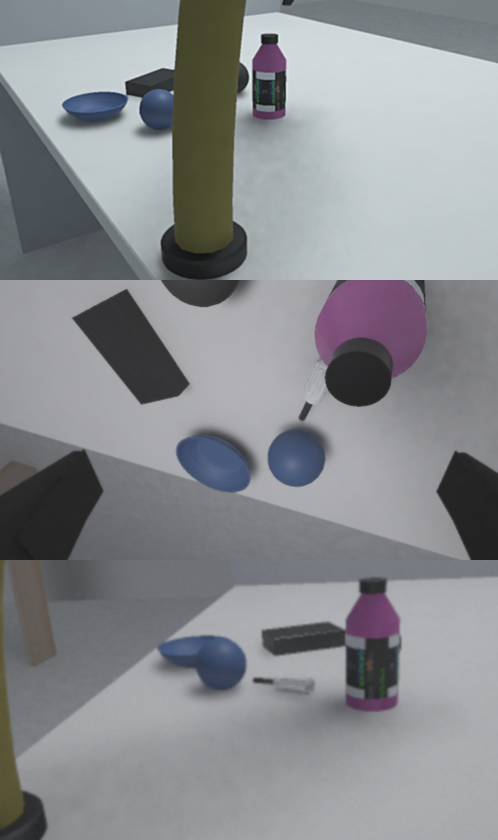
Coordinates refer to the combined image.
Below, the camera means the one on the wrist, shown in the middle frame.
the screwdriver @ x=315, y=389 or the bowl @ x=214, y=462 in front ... screwdriver
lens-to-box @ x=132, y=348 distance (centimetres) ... 34.8
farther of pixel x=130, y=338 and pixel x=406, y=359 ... pixel x=130, y=338
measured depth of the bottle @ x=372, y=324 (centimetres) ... 14.4
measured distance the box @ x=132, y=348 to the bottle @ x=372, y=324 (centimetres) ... 27.5
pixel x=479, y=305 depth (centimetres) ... 22.0
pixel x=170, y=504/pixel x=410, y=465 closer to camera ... pixel x=410, y=465
